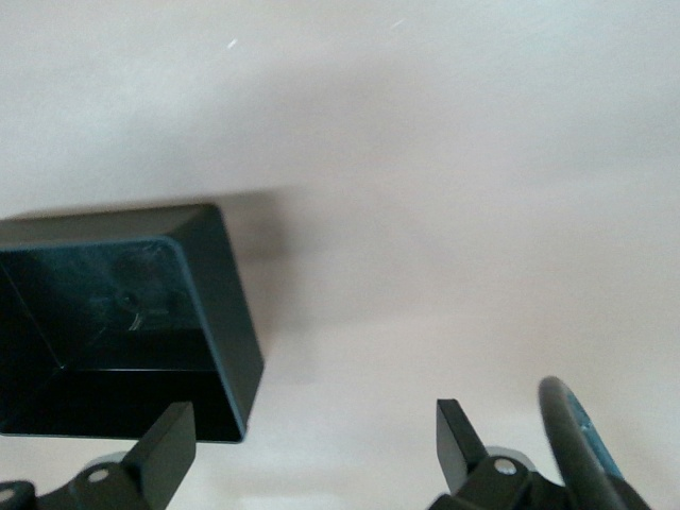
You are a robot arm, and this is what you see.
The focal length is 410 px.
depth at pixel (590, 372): 458 mm
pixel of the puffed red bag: not found
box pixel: (107, 319)
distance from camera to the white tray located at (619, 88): no white tray in view
